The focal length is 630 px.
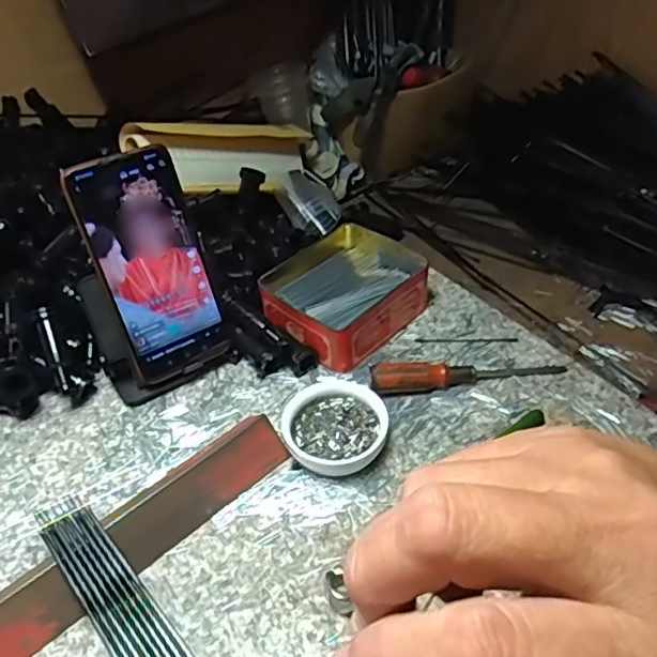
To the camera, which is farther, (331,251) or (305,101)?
(305,101)

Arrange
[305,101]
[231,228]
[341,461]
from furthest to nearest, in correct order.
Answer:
[305,101]
[231,228]
[341,461]

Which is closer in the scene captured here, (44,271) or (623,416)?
(623,416)

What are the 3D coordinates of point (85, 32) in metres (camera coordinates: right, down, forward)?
(-0.215, -0.261, 0.553)

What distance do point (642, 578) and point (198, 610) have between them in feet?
1.009

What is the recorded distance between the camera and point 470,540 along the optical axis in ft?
0.412

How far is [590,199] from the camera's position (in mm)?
635

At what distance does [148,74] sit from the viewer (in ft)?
2.215

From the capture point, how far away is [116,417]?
488 mm

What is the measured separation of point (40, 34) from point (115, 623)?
1.756ft

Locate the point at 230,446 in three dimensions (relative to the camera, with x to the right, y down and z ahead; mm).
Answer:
(-69, 83, 441)

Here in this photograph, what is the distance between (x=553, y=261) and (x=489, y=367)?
0.194m

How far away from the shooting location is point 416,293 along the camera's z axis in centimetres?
54.0

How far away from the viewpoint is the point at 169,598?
0.379 metres

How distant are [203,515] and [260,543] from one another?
45 mm

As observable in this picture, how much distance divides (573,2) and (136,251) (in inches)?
23.37

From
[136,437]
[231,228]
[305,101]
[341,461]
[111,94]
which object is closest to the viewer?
[341,461]

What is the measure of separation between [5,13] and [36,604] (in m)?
0.516

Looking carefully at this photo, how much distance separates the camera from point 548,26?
0.753 m

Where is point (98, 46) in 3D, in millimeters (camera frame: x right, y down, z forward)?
(-205, -252, 561)

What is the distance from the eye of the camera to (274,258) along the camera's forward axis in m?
0.563

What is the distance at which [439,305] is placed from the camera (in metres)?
0.566
